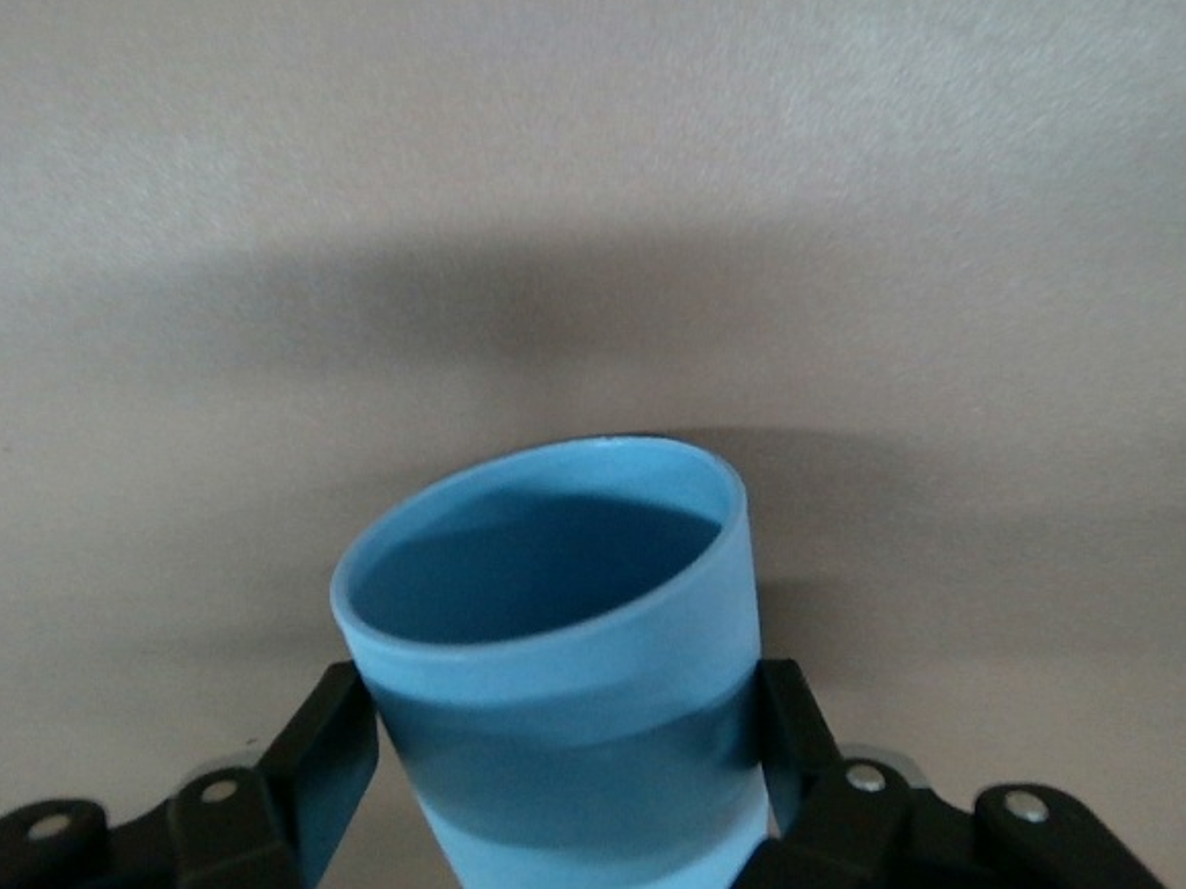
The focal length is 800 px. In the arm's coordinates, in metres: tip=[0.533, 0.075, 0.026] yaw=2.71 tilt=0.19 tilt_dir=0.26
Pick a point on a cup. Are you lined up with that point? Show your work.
Cup: at (554, 664)
Where the gripper would land: (567, 689)
Gap right in the image ≈ 0.007 m
Gap up in the image ≈ 0.031 m
Image right, in the arm's axes = (cos(yaw), sin(yaw)) = (cos(2.71), sin(2.71)) = (-0.908, 0.418)
Image up, in the arm's axes = (-sin(yaw), cos(yaw)) = (-0.418, -0.908)
Move = gap right × image right + gap up × image up = 0.007 × (-0.908, 0.418) + 0.031 × (-0.418, -0.908) = (-0.019, -0.025) m
New position = tip + move = (0.533, 0.075) + (-0.019, -0.025) = (0.514, 0.050) m
Length of the move = √((-0.019)² + (-0.025)²) = 0.031 m
Lined up (within 0.02 m)? 0.031 ≥ 0.02, so no
